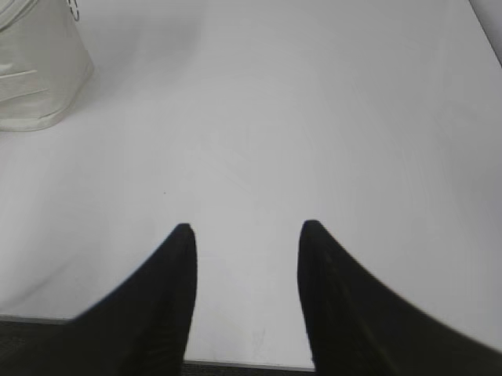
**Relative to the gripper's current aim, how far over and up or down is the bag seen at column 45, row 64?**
left 18.0cm and up 1.8cm

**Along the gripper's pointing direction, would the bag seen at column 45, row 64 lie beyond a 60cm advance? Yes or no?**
no

